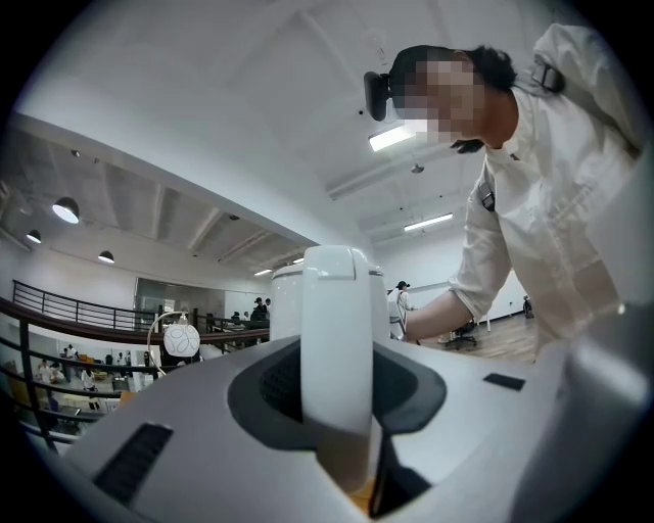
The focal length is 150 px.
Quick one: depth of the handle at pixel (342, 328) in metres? 0.08
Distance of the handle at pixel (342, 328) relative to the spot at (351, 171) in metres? 3.21
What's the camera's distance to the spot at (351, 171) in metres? 2.73
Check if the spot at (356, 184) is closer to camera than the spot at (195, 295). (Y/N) Y.
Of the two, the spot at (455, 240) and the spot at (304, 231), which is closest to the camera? spot at (304, 231)
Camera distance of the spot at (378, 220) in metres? 4.19
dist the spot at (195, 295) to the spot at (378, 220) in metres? 6.70
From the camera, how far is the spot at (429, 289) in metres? 4.20
